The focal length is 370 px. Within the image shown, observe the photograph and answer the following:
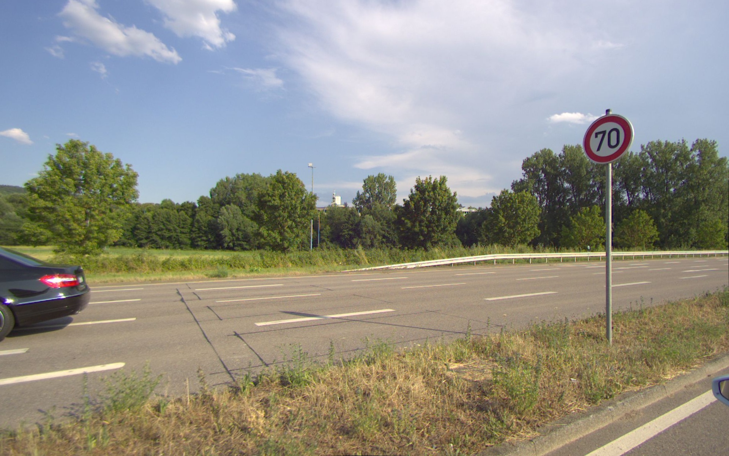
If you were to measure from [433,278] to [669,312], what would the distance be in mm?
9011

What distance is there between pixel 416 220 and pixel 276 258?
2020 centimetres

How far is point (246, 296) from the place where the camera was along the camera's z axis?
9.77 m

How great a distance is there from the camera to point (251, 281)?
14412 millimetres

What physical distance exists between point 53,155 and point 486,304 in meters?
30.4

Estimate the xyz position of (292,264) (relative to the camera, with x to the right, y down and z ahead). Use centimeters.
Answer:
(-438, 192, 2205)

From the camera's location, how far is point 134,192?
92.7 ft

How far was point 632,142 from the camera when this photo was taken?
14.9ft

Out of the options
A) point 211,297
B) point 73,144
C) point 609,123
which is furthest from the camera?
point 73,144

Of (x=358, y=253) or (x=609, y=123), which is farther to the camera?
(x=358, y=253)

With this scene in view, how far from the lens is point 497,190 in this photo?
4865cm

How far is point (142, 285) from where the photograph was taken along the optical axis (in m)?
12.8

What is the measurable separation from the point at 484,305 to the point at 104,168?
2903cm

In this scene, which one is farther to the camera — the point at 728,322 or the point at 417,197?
the point at 417,197

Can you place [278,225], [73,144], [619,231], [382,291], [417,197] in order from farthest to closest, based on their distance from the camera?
[619,231] → [417,197] → [278,225] → [73,144] → [382,291]

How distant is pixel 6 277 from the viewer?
18.1ft

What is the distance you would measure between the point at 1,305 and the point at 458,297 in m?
8.57

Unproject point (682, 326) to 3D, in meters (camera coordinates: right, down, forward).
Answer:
(4.40, 1.28, 5.21)

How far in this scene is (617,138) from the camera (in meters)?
4.71

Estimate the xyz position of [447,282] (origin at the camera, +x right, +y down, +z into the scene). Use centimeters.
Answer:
(284, 176, 1329)

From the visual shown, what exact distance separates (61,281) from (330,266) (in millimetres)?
14642

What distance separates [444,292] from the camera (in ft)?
34.3

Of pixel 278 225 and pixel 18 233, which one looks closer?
pixel 18 233
